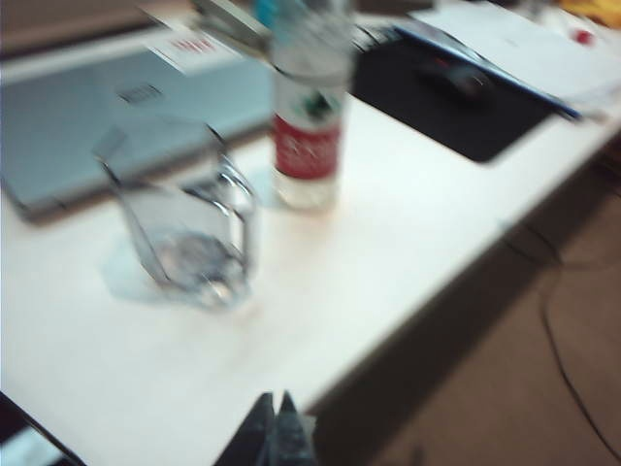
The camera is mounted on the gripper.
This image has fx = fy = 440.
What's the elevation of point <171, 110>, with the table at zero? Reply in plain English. It's 2.3 cm up.
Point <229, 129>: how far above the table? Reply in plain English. It's 2.1 cm up.
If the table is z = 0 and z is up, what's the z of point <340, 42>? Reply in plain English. It's 15.3 cm up.
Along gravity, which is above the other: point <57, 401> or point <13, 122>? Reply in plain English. It's point <13, 122>.
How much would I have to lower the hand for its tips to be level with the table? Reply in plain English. I'd estimate 18.1 cm.
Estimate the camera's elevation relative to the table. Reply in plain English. The camera is at 27.5 cm.
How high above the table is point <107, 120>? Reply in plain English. It's 2.2 cm up.
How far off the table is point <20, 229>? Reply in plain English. Its height is 0.0 cm.
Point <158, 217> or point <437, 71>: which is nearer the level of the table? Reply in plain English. It's point <437, 71>.
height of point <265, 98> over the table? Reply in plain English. It's 2.3 cm up.
